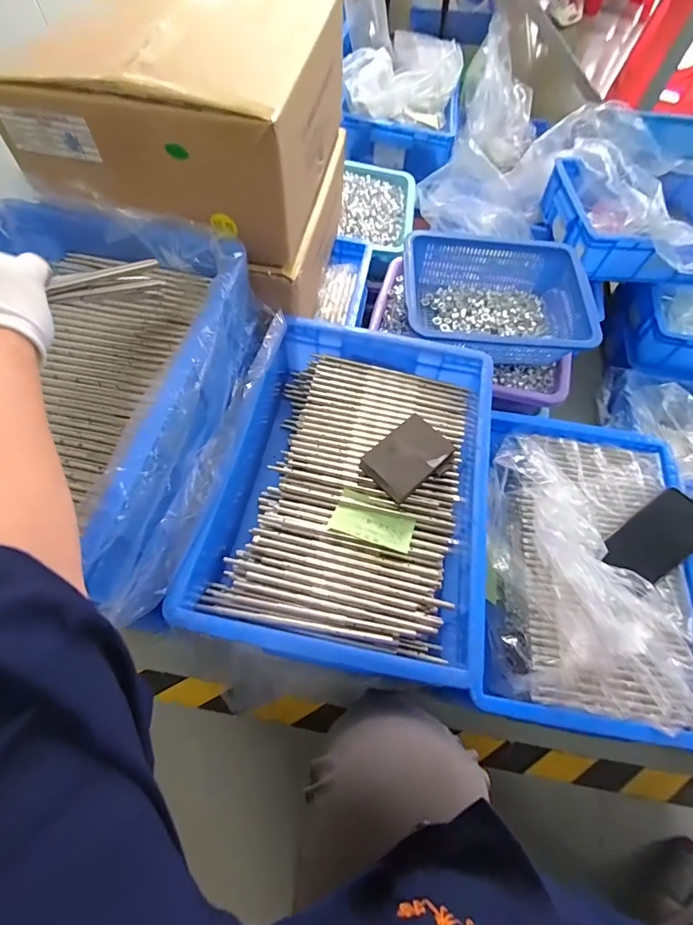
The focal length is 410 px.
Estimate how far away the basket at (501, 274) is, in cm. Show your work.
Edges: (404, 293), (598, 309)
Real size ≈ 33.9 cm
Size in pixels = √((598 − 404)² + (309 − 293)²) = 195 px
Distance = focal length × real size ÷ size in pixels = 410 × 33.9 ÷ 195 = 71.3 cm
